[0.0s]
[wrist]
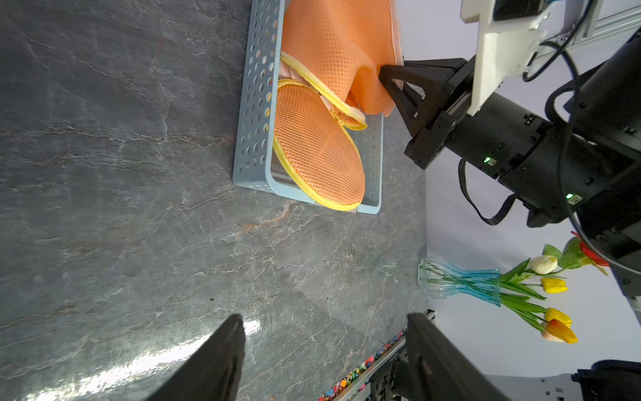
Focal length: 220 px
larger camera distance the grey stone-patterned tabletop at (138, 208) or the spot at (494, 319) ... spot at (494, 319)
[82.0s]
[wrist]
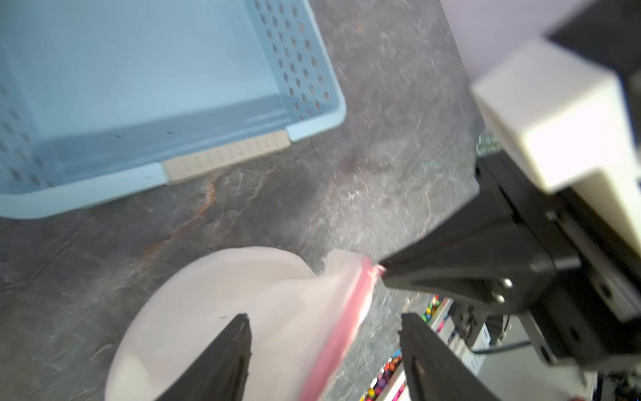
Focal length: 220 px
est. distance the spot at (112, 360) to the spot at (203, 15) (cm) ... 29
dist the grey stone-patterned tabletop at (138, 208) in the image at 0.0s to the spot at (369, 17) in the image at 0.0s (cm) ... 28
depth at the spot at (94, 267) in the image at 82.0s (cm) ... 16
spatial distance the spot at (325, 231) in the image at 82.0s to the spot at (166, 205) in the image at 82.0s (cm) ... 16
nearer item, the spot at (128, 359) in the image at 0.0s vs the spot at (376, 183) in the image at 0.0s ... spot at (128, 359) in the image at 0.0s
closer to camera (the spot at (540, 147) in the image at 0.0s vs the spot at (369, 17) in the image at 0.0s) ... spot at (540, 147) in the image at 0.0s
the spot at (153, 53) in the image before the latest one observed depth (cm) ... 21
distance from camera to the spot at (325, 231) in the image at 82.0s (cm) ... 26
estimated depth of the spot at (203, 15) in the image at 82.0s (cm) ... 22
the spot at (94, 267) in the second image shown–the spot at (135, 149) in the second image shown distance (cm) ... 9
